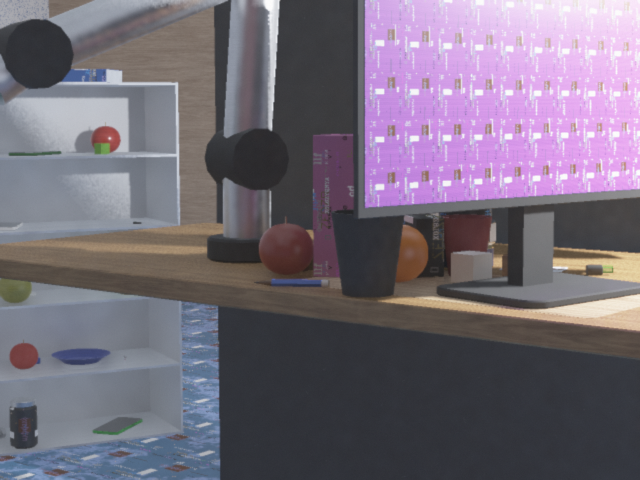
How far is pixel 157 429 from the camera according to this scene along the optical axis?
131.48 inches

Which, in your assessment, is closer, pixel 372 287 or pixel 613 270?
pixel 372 287

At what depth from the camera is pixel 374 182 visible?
4.285 feet

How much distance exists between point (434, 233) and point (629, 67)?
32.8 cm

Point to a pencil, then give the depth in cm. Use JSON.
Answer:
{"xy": [295, 283], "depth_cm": 155.7}

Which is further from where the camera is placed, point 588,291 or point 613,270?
point 613,270

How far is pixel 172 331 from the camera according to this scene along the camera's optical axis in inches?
131.59

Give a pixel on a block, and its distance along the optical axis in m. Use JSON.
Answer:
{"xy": [470, 266], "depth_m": 1.579}

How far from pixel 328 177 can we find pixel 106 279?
353mm

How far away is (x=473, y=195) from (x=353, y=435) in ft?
3.44

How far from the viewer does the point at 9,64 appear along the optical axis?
5.313 ft

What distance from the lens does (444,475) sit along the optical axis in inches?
87.98

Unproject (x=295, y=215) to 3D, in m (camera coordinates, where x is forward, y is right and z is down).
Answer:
(2.403, -0.048, -0.048)

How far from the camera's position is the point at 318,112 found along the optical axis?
2.35 metres

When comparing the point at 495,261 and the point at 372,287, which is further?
the point at 495,261

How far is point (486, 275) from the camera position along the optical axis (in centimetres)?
159.6

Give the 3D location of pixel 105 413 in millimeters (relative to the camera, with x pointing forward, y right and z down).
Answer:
(3484, -605, 489)

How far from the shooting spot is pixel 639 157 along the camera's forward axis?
159.6cm

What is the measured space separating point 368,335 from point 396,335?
6.4 centimetres
